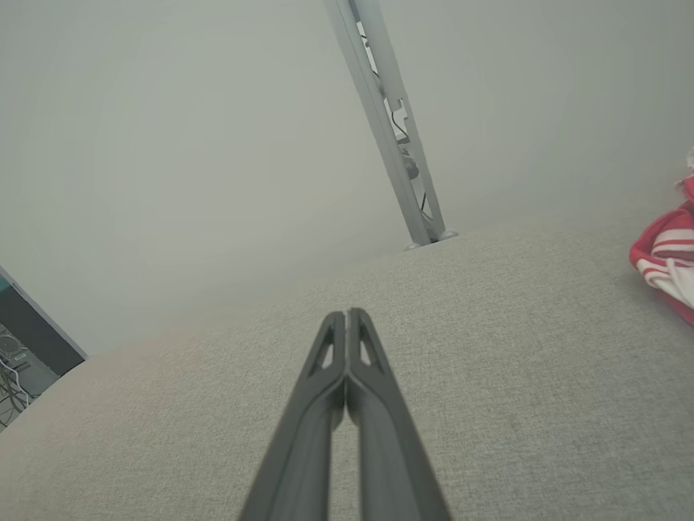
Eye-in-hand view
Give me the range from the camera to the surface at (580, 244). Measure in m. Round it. Roughly 0.30 metres
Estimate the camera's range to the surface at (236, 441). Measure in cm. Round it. Roughly 28 centimetres
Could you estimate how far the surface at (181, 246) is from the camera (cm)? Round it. Roughly 80 centimetres
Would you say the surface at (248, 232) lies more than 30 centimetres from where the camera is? Yes
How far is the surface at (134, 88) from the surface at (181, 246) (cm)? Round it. Roughly 31 centimetres
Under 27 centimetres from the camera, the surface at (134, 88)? No
